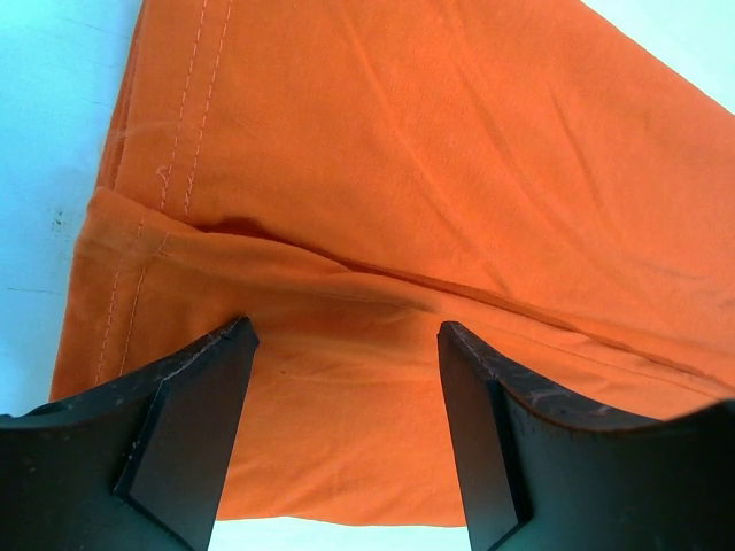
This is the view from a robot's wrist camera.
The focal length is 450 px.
Q1. How far ahead along the tool axis is the orange cloth at x=350, y=175 from the TCP?
A1. approximately 3.8 centimetres

Q2. Does the hand's line of travel pass the orange cloth at x=350, y=175 at a distance of 1.4 centimetres or less?
A2. no

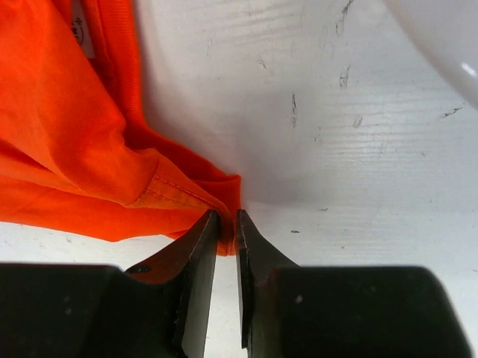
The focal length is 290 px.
Q3. How far ahead along the tool axis is the orange cloth at x=87, y=171 from the TCP?
A3. approximately 1.0 centimetres

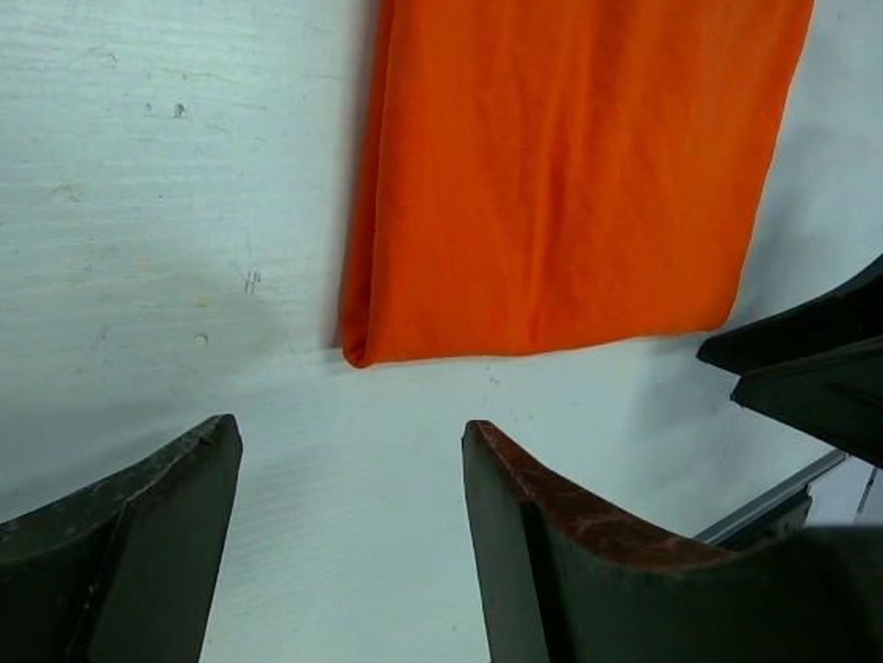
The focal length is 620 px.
Q4. How far ahead along the tool axis is the orange cloth at x=572, y=138 from the TCP?
A4. approximately 10.7 centimetres

